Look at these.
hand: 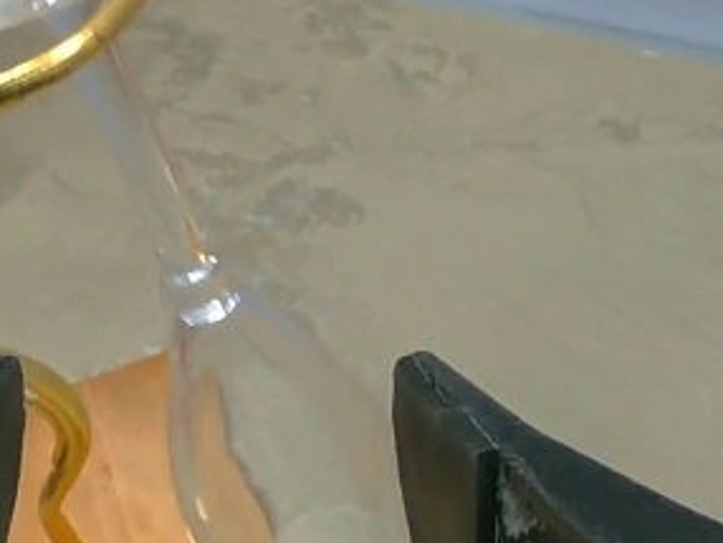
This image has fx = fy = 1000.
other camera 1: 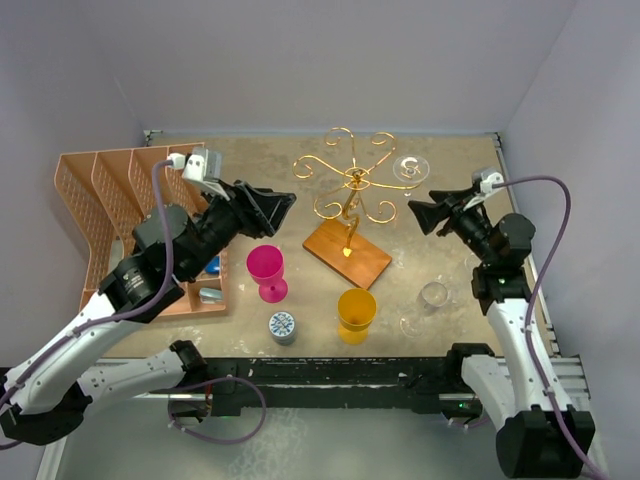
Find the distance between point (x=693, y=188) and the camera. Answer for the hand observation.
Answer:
53.9 cm
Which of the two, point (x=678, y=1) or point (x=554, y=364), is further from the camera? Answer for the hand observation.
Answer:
Point (x=678, y=1)
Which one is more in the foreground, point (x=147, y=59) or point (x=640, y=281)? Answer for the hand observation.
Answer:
Point (x=640, y=281)
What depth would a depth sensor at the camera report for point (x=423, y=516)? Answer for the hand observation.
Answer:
13.0 cm
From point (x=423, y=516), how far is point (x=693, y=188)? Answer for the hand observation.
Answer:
44.5 cm
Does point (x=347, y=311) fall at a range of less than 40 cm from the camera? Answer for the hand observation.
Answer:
No
